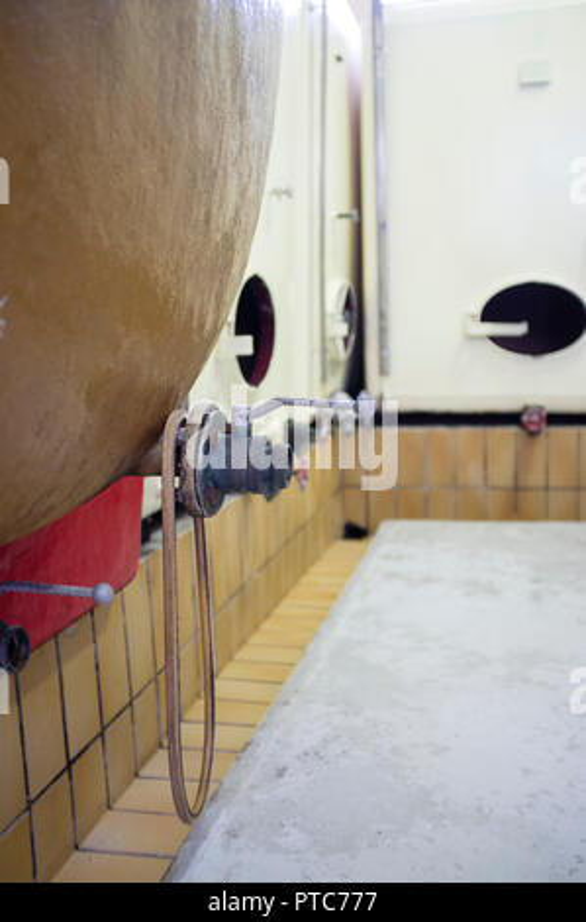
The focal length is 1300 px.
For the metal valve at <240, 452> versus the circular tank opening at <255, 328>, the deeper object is the circular tank opening.
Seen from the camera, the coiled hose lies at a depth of 6.3 ft.
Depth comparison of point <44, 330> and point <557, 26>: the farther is point <557, 26>.
